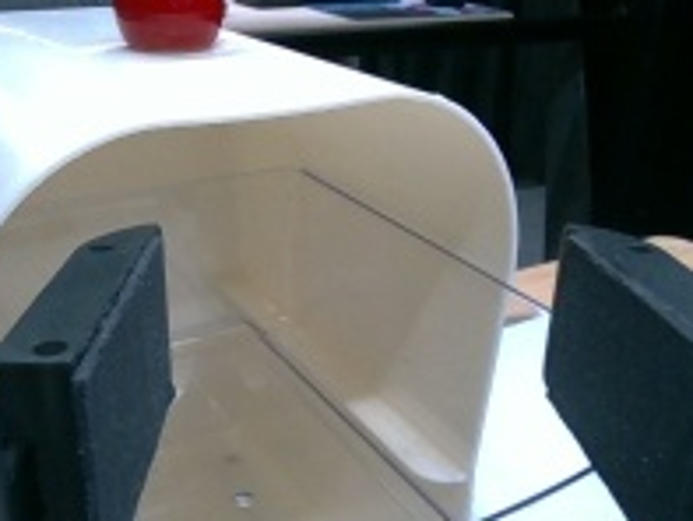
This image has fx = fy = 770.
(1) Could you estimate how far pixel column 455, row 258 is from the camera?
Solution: Close to 0.202 metres.
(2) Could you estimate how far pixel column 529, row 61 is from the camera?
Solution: Close to 2.682 metres.
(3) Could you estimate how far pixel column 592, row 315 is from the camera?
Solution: Close to 0.105 metres.
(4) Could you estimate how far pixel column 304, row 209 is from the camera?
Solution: Close to 0.266 metres.
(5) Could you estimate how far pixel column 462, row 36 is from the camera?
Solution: Close to 1.364 metres.
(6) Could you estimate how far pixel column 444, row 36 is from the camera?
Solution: Close to 1.353 metres.
